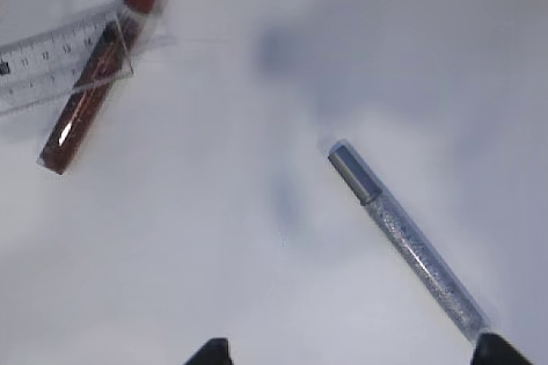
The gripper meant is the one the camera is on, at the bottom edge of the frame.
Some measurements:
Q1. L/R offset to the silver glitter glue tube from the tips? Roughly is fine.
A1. Right: 2 cm.

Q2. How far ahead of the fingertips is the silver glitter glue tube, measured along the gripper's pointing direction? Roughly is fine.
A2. 18 cm.

